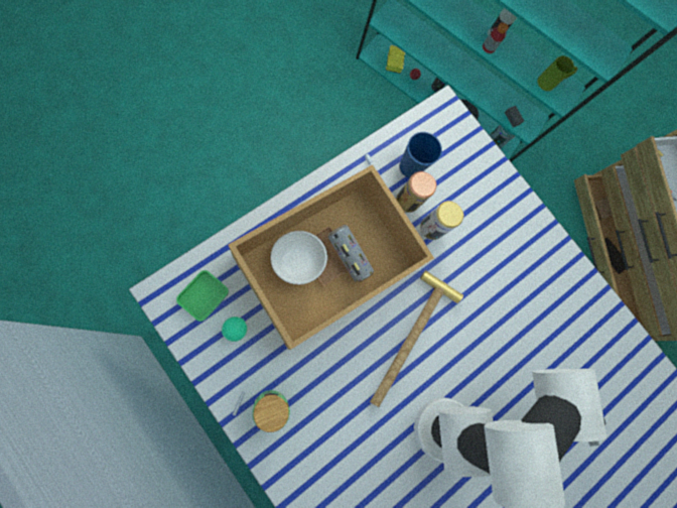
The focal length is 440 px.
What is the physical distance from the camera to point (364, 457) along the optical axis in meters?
1.002

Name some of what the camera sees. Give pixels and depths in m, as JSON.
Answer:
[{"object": "can", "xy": [416, 192], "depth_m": 1.029}, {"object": "jar", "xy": [271, 411], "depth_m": 0.900}, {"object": "ball", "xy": [234, 329], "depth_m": 0.962}]

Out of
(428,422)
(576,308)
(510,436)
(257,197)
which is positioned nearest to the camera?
(510,436)

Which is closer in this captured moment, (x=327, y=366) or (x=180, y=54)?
(x=327, y=366)

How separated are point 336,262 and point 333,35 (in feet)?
4.373

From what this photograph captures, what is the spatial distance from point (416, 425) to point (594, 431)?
0.372 metres

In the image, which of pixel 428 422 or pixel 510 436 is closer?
pixel 510 436

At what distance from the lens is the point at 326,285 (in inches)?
42.11

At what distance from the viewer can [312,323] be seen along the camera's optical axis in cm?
104.5

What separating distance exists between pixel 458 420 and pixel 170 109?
158.2 centimetres

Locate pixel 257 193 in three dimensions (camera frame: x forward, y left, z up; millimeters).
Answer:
(1757, 326, 245)

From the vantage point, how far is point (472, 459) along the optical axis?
813 millimetres

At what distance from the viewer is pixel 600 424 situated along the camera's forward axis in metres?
0.775

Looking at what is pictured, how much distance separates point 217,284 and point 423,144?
617 millimetres

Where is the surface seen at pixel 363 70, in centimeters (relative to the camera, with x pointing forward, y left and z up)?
(195.3, -10.8, 81.5)

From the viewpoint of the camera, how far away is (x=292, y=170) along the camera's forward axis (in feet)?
5.906

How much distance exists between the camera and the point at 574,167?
201.4 centimetres

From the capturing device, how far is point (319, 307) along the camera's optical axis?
1.055 meters
